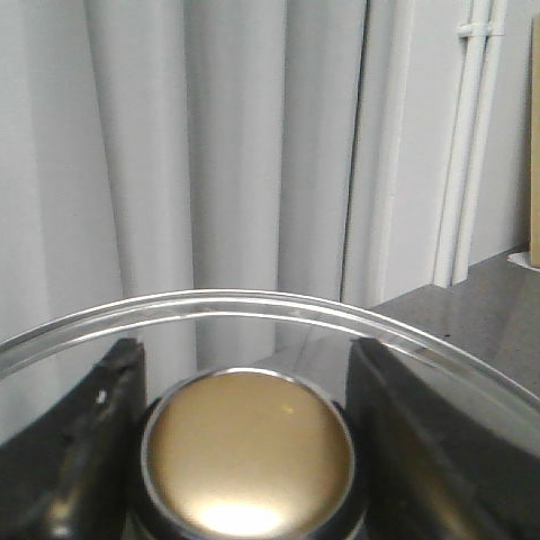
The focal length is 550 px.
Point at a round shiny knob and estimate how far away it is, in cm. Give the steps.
Pixel: (249, 455)
Endpoints: (141, 453), (353, 453)
Apparent span = 353 - 141 = 212 px
True span: about 3.7 cm
Distance = focal length * true span / apparent span = 550 * 3.7 / 212 = 9.6 cm
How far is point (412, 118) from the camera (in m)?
0.703
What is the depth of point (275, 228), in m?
0.611
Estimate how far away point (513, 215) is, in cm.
96.4
